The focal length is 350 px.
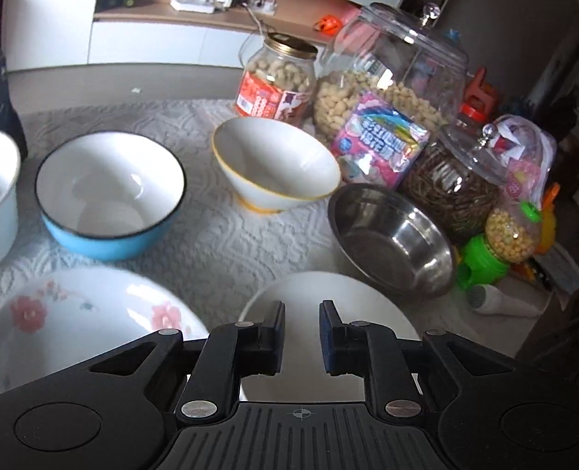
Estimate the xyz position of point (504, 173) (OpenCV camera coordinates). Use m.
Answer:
(0.311, -0.087, 0.426)

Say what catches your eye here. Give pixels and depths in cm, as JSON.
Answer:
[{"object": "blue bowl", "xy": [109, 193], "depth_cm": 32.5}, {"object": "green candy dispenser", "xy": [499, 244], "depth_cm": 39.7}, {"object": "steel bowl", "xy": [392, 234], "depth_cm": 45.0}, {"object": "large white bowl", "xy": [323, 290], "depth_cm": 29.5}, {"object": "flowered plate", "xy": [68, 327], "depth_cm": 22.6}, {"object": "candy packet", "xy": [378, 142], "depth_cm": 48.9}]

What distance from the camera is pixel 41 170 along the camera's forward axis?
0.242 m

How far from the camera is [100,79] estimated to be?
1.252 meters

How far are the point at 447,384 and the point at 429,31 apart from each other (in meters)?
0.575

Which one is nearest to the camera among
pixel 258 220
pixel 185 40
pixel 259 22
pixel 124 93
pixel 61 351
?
pixel 61 351

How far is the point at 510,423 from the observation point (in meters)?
0.049

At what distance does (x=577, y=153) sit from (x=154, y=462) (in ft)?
12.315

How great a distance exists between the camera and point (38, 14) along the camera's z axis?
0.956m

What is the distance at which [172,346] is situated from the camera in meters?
0.086

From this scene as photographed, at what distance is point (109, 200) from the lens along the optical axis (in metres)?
0.329

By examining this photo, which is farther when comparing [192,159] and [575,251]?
[575,251]

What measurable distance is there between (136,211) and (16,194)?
0.150 m

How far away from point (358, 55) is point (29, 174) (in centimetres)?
51.1

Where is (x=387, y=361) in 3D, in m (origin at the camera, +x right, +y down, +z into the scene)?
(0.024, 0.032, 0.080)

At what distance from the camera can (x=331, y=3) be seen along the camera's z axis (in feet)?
6.278

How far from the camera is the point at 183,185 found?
292mm

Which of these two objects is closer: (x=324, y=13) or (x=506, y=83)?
(x=324, y=13)
